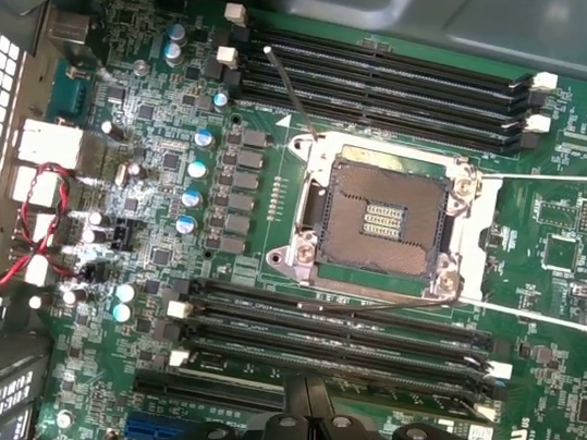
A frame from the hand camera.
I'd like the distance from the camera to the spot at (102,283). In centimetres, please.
Estimated at 20.1 cm.
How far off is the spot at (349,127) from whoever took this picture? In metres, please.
Estimated at 0.214 m.
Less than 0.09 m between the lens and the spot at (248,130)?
no
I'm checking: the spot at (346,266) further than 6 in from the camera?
yes
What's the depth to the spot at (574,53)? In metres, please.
It's roughly 0.207 m from the lens.
